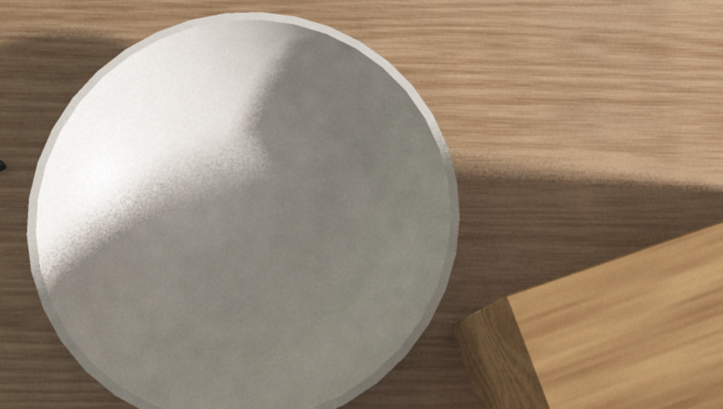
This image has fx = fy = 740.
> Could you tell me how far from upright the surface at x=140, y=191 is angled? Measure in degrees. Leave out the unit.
61
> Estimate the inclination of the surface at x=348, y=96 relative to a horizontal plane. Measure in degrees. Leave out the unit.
45
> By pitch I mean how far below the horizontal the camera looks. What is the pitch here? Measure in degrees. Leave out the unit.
76
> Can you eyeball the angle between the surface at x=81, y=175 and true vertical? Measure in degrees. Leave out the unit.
36
